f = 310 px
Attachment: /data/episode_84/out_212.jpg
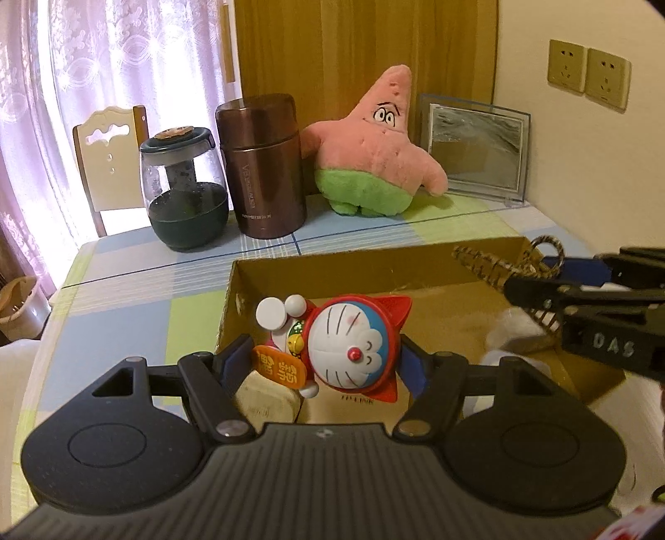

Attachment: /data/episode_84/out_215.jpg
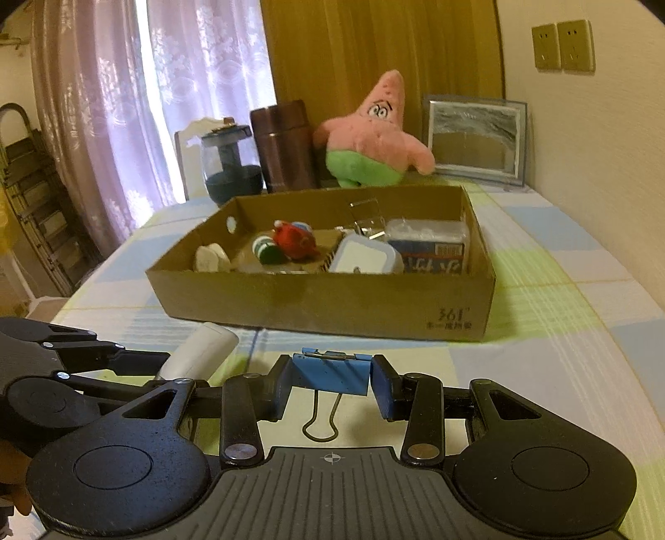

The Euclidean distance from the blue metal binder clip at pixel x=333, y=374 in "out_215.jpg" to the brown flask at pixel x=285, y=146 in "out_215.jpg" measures 19.8 inches.
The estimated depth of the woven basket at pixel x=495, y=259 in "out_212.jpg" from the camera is 6.9 inches.
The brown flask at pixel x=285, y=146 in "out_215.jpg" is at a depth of 20.7 inches.
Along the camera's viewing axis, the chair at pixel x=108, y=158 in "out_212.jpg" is 34.1 inches out.
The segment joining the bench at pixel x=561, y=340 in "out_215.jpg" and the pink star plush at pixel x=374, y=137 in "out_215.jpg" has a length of 16.8 inches.
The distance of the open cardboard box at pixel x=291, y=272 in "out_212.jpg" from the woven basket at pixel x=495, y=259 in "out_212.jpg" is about 7.8 inches.
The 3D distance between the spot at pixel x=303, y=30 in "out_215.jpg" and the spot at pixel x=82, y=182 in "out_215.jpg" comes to 72.8 inches.
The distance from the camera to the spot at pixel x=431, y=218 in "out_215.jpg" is 15.5 inches.
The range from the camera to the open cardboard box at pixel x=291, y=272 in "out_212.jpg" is 12.4 inches.
